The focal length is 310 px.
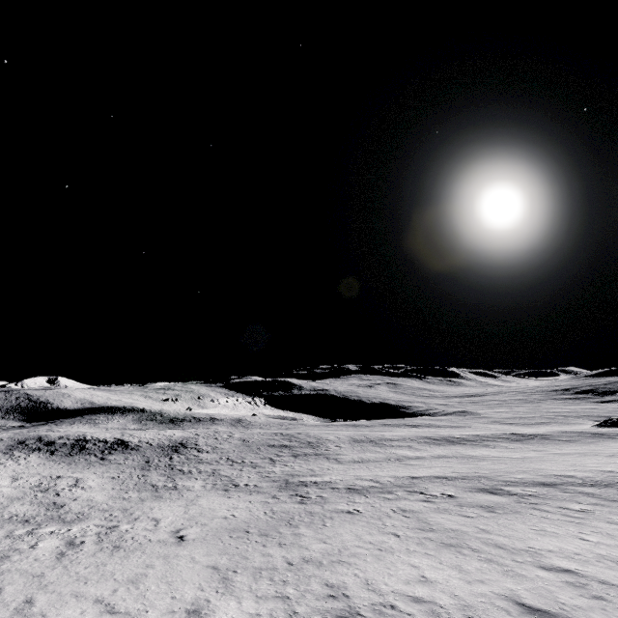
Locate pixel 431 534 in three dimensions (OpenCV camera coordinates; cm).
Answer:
(481, 889, 1218)

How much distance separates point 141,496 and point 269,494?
36.5 feet

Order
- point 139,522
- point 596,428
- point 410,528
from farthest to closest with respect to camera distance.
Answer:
point 596,428, point 139,522, point 410,528

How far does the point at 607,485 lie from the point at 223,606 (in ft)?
71.1

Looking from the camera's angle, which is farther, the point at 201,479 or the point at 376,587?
the point at 201,479

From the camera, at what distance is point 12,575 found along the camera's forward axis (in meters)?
10.9

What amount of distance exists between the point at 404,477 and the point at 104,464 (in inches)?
1338

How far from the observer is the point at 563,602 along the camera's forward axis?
7457 mm

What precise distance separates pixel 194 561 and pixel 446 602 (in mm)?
8575

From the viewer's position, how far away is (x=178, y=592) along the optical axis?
29.5 feet

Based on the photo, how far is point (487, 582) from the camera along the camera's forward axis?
27.9ft

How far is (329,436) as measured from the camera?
5322 centimetres

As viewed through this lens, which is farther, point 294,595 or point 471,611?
point 294,595

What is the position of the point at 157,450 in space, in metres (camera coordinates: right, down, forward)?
(-21.14, 19.79, 43.22)

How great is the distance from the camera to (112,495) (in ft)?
82.3

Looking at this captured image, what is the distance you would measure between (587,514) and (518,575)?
7.73 meters

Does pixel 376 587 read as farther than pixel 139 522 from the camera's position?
No

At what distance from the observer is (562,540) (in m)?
10.9

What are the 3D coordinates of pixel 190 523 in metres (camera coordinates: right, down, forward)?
(-6.24, 11.34, 16.31)

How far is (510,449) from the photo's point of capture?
129ft

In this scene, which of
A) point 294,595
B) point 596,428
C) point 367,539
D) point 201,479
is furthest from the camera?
point 596,428

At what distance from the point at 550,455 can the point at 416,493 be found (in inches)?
934

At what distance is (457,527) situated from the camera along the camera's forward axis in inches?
502
